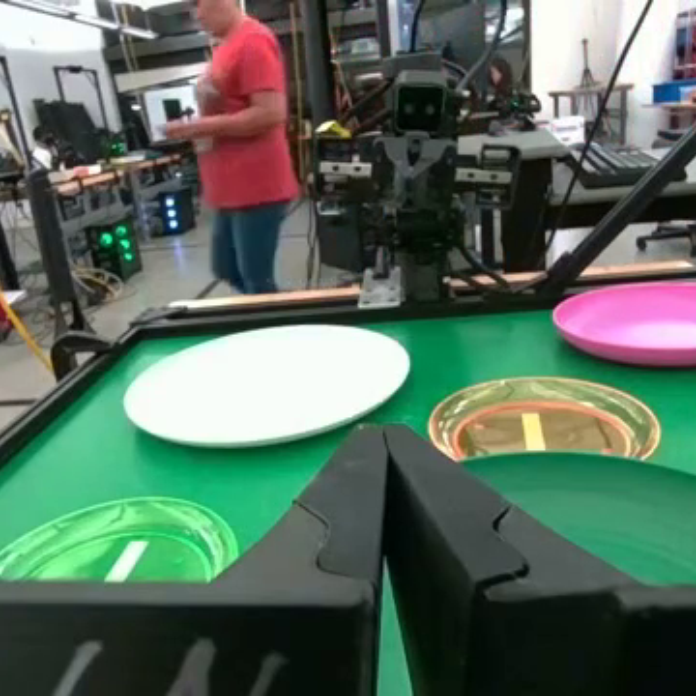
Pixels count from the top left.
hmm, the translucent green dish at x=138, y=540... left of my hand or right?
left
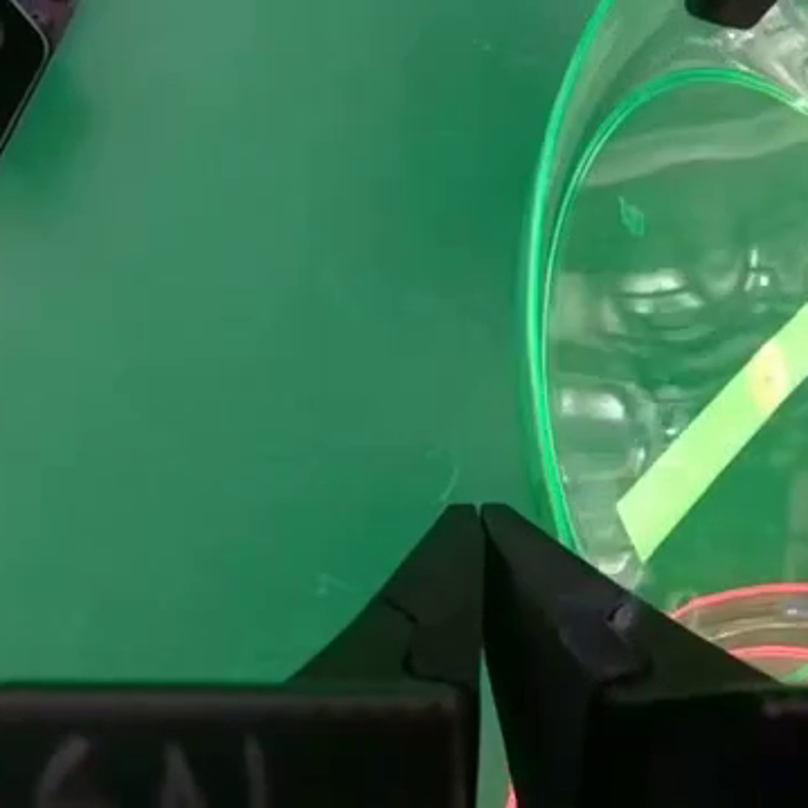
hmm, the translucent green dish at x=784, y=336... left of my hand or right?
right
